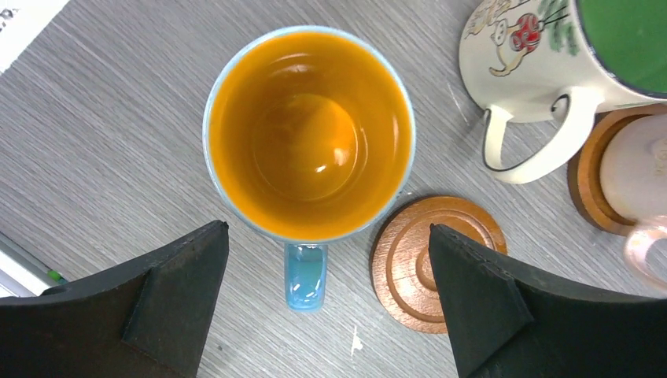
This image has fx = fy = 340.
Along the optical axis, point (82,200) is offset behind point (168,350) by fifteen centimetres.
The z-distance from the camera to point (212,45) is twenty-four centimetres.
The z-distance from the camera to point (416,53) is twenty-six centimetres.
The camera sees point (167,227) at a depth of twenty-five centimetres.
